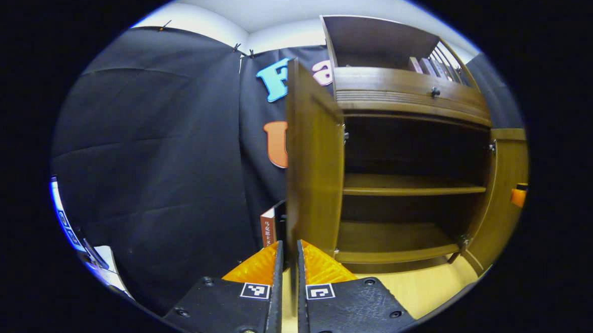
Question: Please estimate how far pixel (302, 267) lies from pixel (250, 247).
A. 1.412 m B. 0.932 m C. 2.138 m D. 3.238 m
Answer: B

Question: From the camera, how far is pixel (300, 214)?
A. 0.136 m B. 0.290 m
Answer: A

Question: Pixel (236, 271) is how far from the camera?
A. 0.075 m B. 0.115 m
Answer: A

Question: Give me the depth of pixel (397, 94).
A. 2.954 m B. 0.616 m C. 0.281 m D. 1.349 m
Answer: C

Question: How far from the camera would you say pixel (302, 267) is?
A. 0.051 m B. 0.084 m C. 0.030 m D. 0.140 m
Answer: B

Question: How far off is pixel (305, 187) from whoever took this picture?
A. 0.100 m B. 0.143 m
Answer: B

